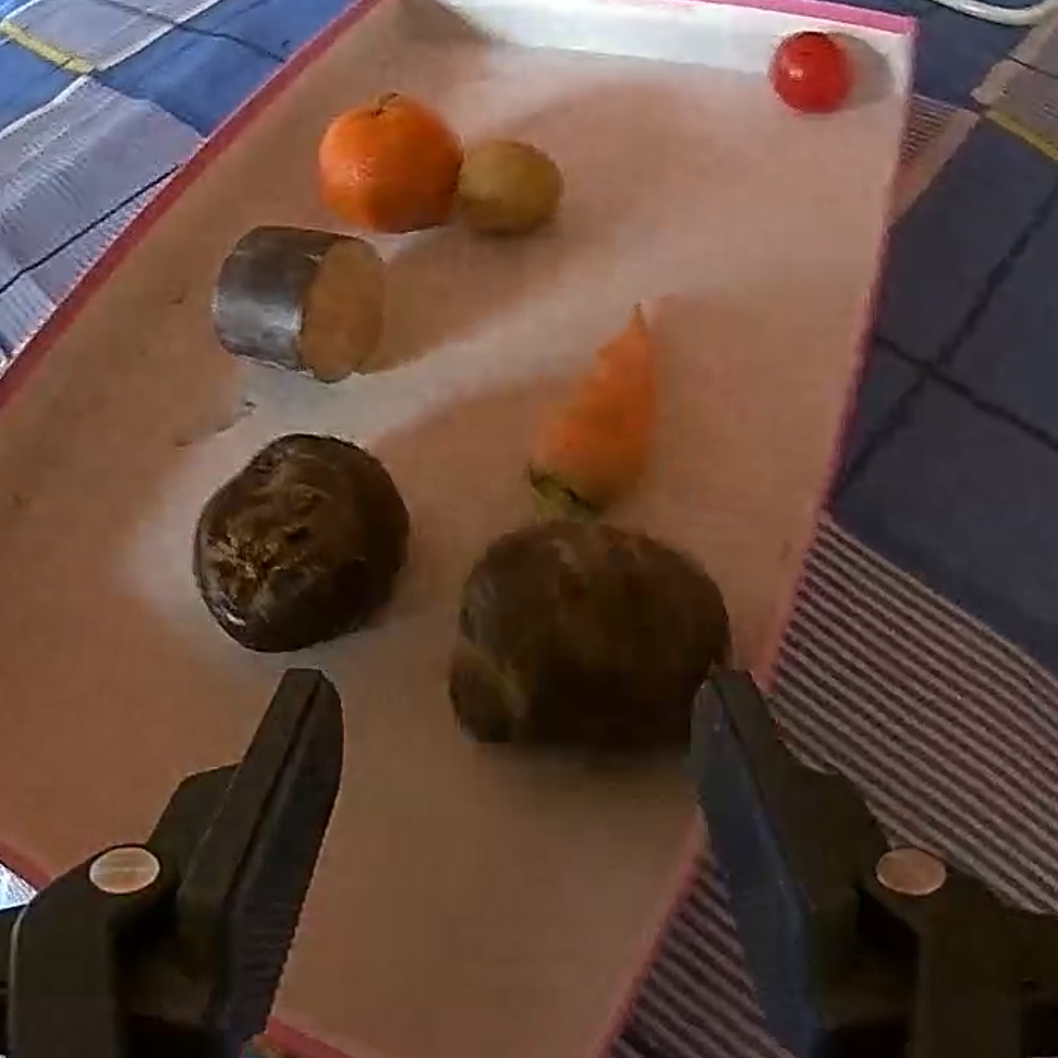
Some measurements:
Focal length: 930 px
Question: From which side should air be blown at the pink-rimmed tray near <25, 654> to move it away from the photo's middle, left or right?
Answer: right

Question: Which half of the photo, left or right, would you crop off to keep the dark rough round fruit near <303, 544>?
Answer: right

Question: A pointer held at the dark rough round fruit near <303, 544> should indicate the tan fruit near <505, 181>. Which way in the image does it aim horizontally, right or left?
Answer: right

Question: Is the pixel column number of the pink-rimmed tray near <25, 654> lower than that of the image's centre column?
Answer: yes

